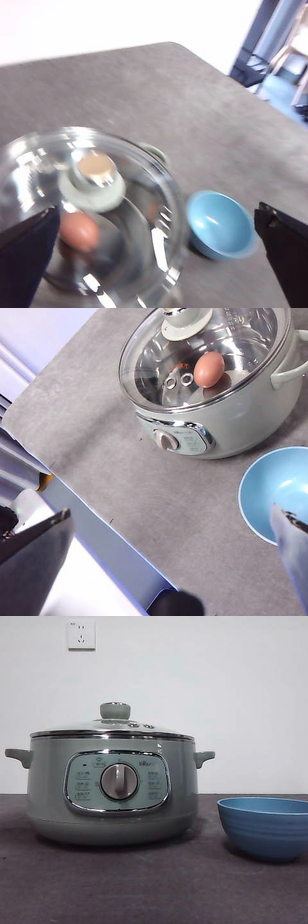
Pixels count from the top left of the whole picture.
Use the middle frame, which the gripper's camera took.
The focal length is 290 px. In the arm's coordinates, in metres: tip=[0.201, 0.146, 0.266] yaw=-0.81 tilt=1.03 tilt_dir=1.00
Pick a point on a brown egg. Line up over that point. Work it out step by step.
Brown egg: pixel (209, 370)
Going straight down, the gripper lands at: (255, 605)
Gap right in the picture ≈ -0.007 m
Gap up in the picture ≈ 0.295 m
Picture right, in the arm's axes = (cos(yaw), sin(yaw)) = (cos(-0.81), sin(-0.81)) = (0.689, -0.724)
Picture up, in the arm's axes = (-sin(yaw), cos(yaw)) = (0.724, 0.689)
Move = gap right × picture right + gap up × picture up = -0.007 × (0.689, -0.724) + 0.295 × (0.724, 0.689) = (0.209, 0.208) m
Target = tip + move = (0.201, 0.146) + (0.209, 0.208) = (0.410, 0.354) m
Distance to move = √(0.209² + 0.208²) = 0.295 m
Lined up to begin with (within 0.02 m)? 0.295 ≥ 0.02, so no
